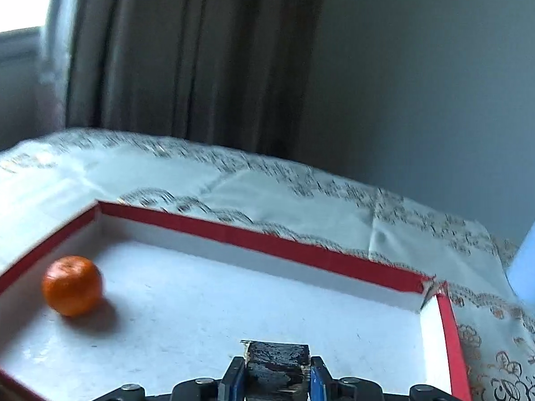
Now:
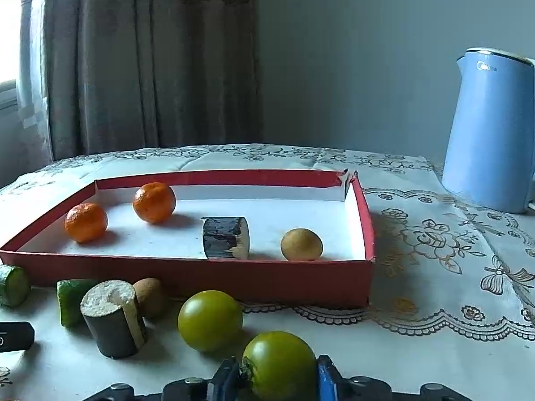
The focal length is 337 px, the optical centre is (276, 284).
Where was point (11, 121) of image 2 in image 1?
[27, 72]
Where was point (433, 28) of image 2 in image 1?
[509, 72]
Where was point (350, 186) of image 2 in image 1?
[434, 298]
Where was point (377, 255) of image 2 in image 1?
out of view
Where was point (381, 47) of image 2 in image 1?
[449, 77]
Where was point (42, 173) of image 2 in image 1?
[45, 146]
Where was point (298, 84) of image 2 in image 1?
[350, 93]
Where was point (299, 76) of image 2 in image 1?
[353, 85]
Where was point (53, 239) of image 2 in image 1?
[31, 292]
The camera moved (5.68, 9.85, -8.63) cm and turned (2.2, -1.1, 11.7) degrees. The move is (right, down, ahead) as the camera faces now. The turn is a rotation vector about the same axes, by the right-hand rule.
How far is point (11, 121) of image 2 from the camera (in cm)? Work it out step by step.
Same point in image 1: (27, 72)
Lens distortion: too large to triangulate
Depth ≈ 67.6 cm
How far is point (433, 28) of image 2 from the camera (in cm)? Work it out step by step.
Same point in image 1: (509, 72)
Lens distortion: too large to triangulate
Depth ≈ 77.7 cm
